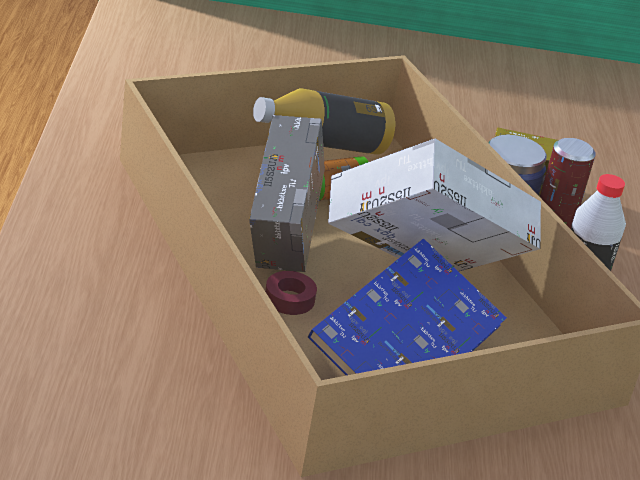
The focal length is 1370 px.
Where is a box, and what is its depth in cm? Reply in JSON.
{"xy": [288, 193], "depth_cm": 157.9}
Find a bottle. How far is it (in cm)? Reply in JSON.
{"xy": [337, 118], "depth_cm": 168.8}
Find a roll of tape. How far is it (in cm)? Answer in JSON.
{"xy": [294, 285], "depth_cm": 159.9}
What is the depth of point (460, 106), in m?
2.04
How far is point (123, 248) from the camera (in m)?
1.63
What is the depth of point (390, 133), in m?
1.73
